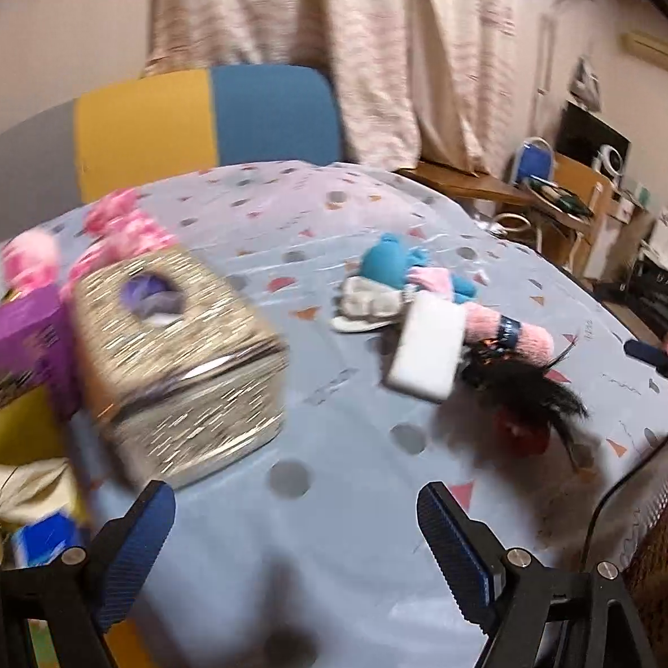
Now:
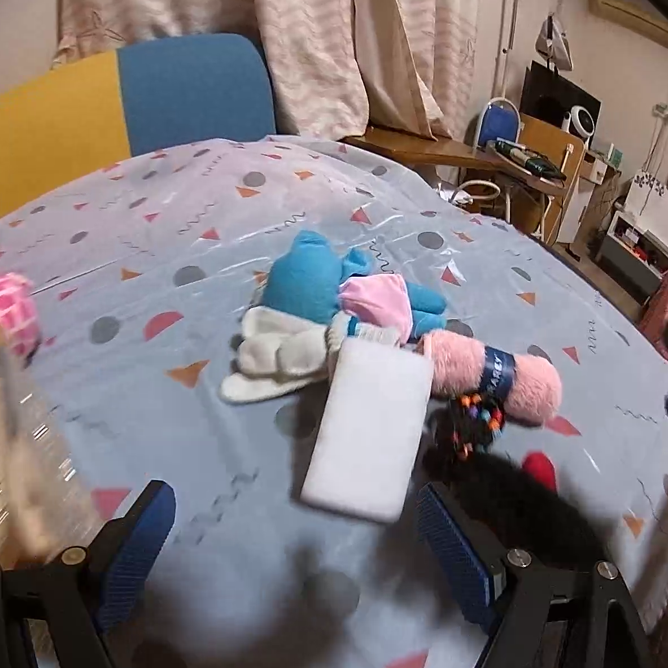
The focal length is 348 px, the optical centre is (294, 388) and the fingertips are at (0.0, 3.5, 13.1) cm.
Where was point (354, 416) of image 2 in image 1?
[421, 333]
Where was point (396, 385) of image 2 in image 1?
[445, 319]
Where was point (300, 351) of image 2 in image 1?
[384, 302]
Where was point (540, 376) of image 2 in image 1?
[538, 335]
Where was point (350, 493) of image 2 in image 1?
[418, 377]
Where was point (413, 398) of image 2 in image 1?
[456, 328]
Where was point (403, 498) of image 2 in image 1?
[450, 386]
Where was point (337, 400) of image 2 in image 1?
[411, 323]
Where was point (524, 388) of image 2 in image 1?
[526, 341]
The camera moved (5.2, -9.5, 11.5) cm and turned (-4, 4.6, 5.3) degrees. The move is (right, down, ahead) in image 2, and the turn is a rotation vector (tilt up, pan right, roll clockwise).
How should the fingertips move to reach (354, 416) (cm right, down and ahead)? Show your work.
In image 1: (421, 333)
Lens distortion: small
Corrected for the turn = (421, 333) rotated by (4, -4.6, -5.3) degrees = (385, 299)
Disparity in y = 299 - 416 = -117 px
Pixels from centre = 299 - 388 = -89 px
Depth = (focal length * move down - pixels from centre * move ahead) / disparity = (348 * (-9.5) - (-89) * 11.5) / (-117) = (-3306 - (-1023.5)) / (-117) = -2282.5 / (-117) = 19.5 cm
Right of the camera = (x - centre x) * depth / focal length = (354 - 294) * 19.5 / 348 = 3.4 cm
Down from the camera = (y - centre y) * depth / focal length = (416 - 388) * 19.5 / 348 = 1.6 cm
From the fingertips = (right, down, depth) - fingertips = (3.4, 1.6, 19.5) - (0.0, 3.5, 13.1) = (3.4, -1.9, 6.4) cm
Is that point where the fingertips would close? no
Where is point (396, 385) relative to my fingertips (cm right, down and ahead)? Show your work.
In image 1: (445, 319)
Lens distortion: too large to triangulate
Estimated depth: about 18.9 cm
Right of the camera: about 5.7 cm
Down from the camera: about -0.2 cm
From the fingertips = (right, down, depth) - fingertips = (5.7, -0.2, 18.9) - (0.0, 3.5, 13.1) = (5.7, -3.7, 5.8) cm
Is that point where the fingertips would close? no
